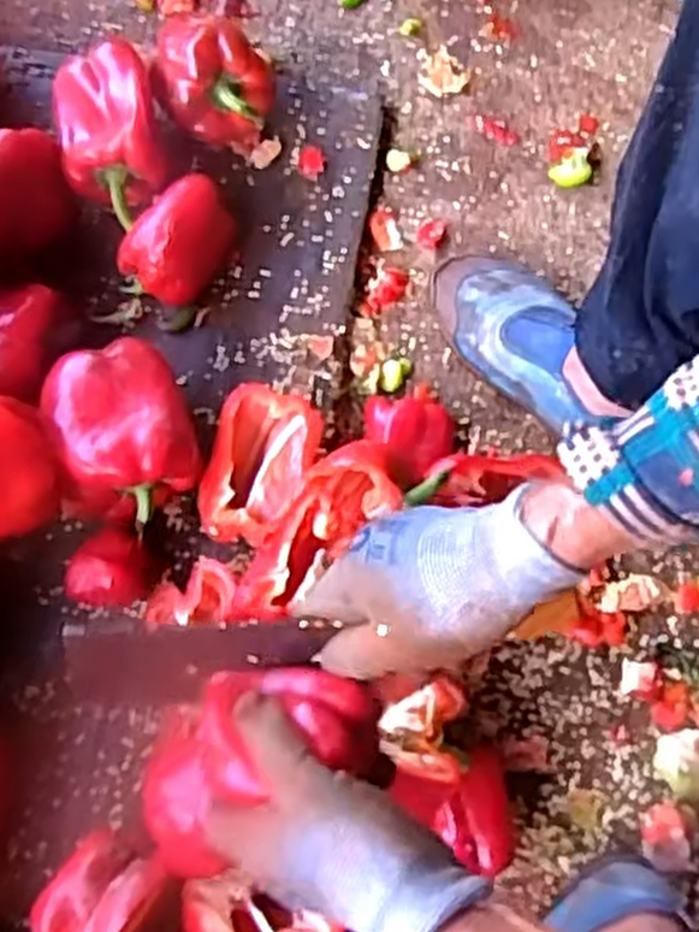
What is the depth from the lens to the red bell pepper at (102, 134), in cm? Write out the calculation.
Edges: (91, 47), (129, 229)
Actual size across the line of sight ≈ 14.5 cm
Size in the image = √((129 − 91)² + (229 − 47)²) = 186 px
Focal length ≈ 940 px
Distance = focal length × actual size / size in the image = 940 × 14.5 / 186 = 73.3 cm
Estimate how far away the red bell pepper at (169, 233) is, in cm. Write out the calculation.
Edges: (218, 185), (127, 279)
Actual size across the line of sight ≈ 10.0 cm
Size in the image = √((218 − 127)² + (279 − 185)²) = 131 px
Distance = focal length × actual size / size in the image = 940 × 10.0 / 131 = 71.8 cm
